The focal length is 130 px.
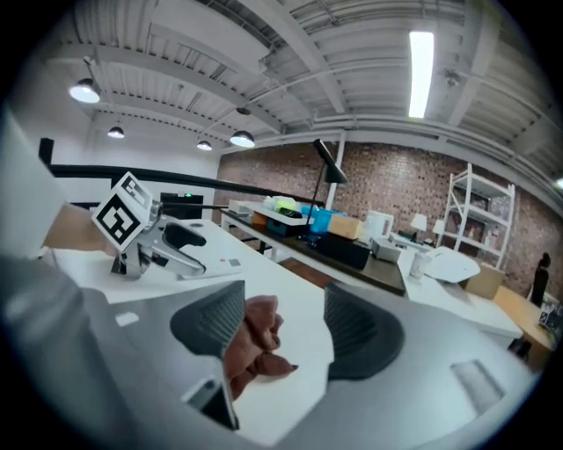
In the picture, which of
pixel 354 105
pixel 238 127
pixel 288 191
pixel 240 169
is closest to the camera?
pixel 354 105

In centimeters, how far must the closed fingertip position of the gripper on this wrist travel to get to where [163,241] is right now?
18.6

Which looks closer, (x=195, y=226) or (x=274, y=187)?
(x=195, y=226)

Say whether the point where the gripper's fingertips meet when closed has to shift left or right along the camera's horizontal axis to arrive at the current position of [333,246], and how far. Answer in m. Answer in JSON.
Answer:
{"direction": "right", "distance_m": 0.207}

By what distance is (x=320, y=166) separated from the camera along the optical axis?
2.85 metres

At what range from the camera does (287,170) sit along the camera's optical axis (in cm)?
345.1

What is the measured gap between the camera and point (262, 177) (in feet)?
13.31

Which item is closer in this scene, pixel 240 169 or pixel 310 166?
pixel 310 166

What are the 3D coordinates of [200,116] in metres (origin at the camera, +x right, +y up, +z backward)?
(-2.602, 3.243, -3.148)

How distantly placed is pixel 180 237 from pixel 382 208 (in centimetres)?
274.9

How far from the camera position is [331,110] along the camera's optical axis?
2266 millimetres

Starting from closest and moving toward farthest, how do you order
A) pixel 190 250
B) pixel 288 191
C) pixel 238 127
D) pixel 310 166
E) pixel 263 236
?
pixel 190 250 → pixel 263 236 → pixel 310 166 → pixel 288 191 → pixel 238 127

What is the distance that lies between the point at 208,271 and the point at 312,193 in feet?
9.64

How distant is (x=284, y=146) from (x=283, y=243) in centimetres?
362.2

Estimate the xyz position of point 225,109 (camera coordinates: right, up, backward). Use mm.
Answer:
(-1563, 3008, -2846)

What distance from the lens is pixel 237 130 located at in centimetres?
415.2

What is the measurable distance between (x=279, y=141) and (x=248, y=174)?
1.61 meters

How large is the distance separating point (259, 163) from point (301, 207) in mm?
3908

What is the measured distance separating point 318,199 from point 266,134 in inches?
114.10

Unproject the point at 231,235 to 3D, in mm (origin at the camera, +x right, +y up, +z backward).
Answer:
(-197, -64, -492)

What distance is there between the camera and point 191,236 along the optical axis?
0.829 feet

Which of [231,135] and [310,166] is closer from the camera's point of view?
[310,166]

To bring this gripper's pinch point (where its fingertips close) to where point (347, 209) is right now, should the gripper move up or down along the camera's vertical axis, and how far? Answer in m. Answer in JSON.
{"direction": "up", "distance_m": 0.248}

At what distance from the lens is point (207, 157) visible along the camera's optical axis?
5.18 m

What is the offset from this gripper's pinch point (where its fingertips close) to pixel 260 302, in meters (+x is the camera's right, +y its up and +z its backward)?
(-0.022, -0.056, -0.049)

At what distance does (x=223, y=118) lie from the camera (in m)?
2.90

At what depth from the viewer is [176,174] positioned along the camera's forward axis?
75.0 cm
